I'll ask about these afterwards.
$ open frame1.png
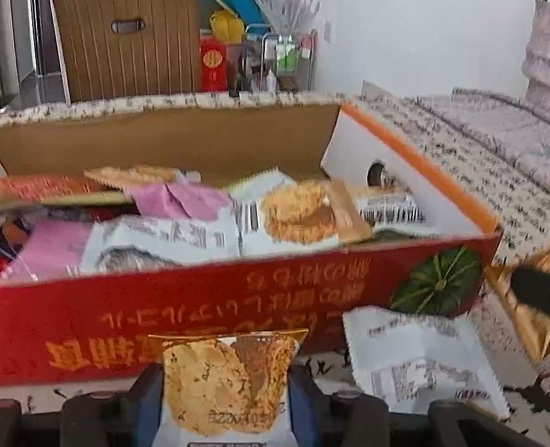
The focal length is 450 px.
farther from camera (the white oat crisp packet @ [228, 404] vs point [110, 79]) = point [110, 79]
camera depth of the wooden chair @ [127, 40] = 106.3 cm
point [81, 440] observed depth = 7.2 cm
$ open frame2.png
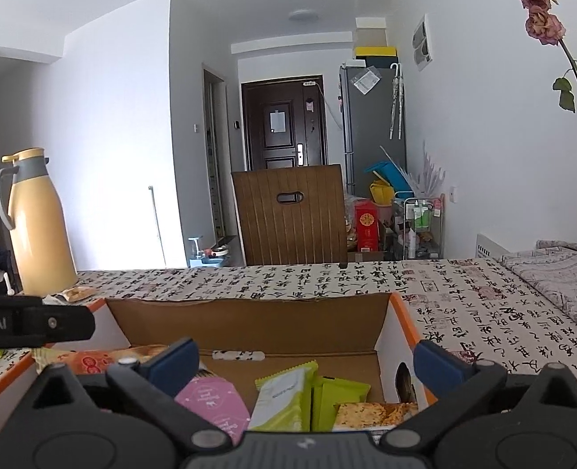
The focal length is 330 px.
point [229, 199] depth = 400.2 cm
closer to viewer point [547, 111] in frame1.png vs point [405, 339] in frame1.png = point [405, 339] in frame1.png
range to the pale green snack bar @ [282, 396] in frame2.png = 21.3 cm
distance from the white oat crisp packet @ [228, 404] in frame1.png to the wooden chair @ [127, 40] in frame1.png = 113.5 cm
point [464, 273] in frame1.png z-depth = 22.9 cm
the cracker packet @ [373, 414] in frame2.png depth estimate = 17.1 cm
